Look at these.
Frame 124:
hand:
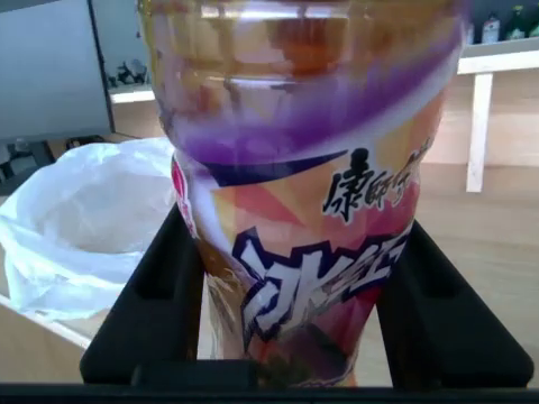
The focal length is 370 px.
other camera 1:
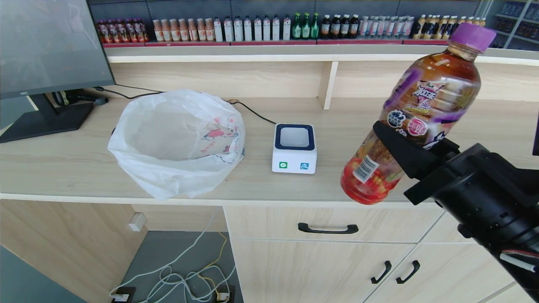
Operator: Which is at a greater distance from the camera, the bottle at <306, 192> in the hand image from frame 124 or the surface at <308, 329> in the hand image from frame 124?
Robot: surface at <308, 329> in the hand image from frame 124
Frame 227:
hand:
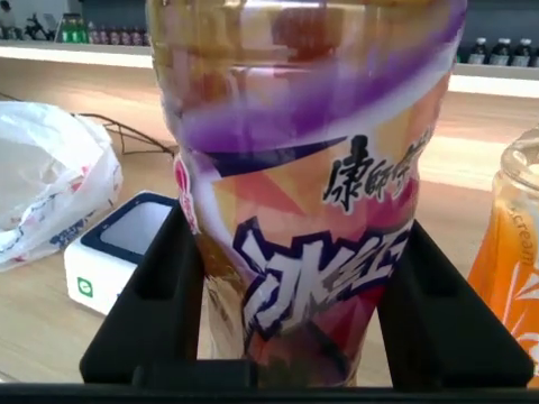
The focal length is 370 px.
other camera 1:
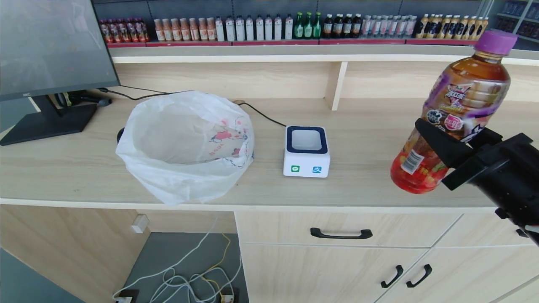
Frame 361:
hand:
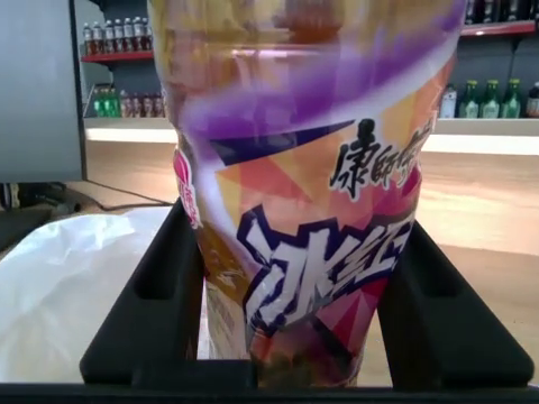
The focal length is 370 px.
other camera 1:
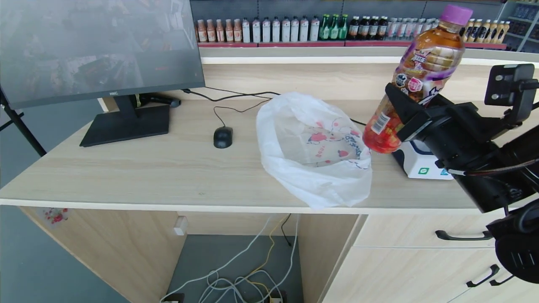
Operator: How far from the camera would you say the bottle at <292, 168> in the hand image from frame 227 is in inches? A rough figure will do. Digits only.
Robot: 3
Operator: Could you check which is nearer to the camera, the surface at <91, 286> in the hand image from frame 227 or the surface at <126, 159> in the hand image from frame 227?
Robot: surface at <91, 286> in the hand image from frame 227
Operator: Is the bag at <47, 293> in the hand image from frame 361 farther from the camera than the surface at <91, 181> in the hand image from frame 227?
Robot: no
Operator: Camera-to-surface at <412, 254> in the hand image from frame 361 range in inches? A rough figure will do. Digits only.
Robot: 4
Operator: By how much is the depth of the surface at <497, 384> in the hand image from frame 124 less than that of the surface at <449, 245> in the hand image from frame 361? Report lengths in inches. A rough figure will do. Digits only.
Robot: 18
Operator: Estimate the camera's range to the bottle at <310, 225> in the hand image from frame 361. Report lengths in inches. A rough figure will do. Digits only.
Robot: 3
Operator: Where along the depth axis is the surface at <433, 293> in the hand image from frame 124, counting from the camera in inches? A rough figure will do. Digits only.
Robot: 3
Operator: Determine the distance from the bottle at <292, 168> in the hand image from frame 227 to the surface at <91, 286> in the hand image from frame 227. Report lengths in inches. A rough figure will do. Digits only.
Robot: 11
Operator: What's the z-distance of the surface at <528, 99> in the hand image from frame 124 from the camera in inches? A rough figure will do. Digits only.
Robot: 20
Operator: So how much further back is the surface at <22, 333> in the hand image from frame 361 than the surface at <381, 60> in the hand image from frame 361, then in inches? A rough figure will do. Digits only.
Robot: 9
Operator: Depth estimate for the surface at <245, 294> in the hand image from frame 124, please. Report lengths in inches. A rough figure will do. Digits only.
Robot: 3
